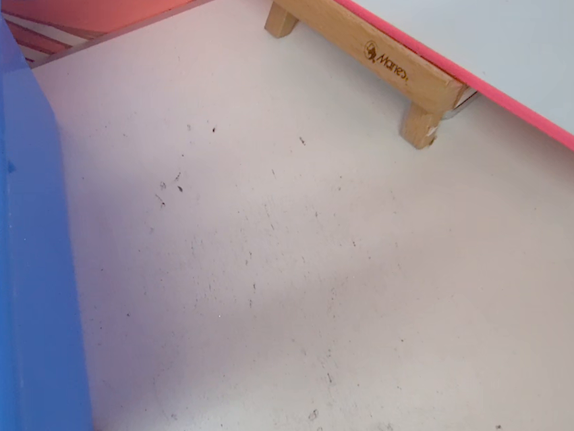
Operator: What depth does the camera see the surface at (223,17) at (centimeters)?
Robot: 43.1 centimeters, roughly.
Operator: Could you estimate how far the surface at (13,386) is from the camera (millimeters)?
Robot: Around 155 millimeters.
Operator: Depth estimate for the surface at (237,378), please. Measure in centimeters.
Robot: That's 26.4 centimeters.
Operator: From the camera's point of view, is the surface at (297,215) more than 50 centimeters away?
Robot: Nope
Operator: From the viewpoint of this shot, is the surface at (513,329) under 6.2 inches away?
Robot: Nope
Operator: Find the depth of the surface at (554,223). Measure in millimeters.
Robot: Somewhere near 292 millimeters.
